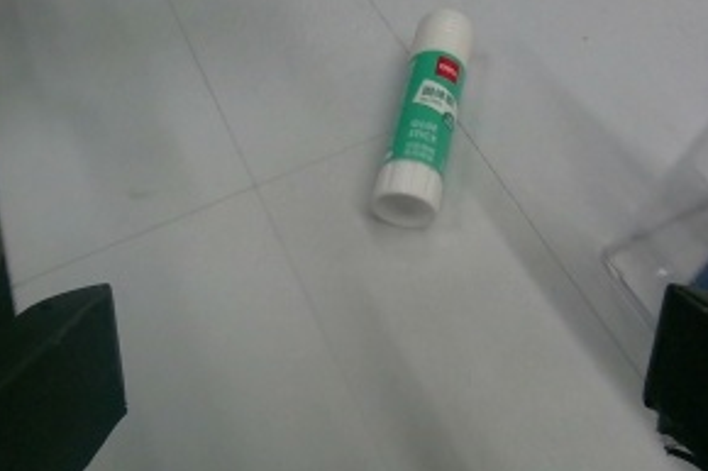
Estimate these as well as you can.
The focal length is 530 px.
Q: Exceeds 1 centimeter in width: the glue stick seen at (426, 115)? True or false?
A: True
